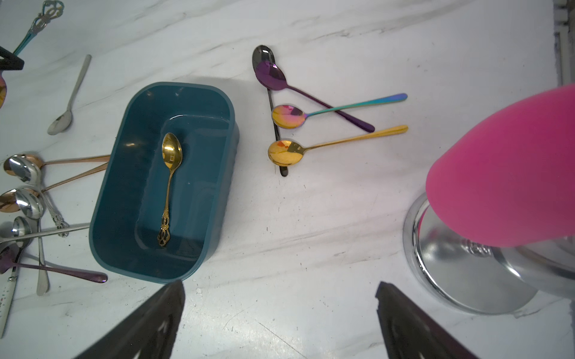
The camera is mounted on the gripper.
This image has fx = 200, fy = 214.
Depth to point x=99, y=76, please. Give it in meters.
0.391 m
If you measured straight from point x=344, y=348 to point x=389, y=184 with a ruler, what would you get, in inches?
8.3 in
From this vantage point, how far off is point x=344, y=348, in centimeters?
25.6 cm
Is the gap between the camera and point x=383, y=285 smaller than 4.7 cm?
nope
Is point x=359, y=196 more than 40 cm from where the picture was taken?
nope
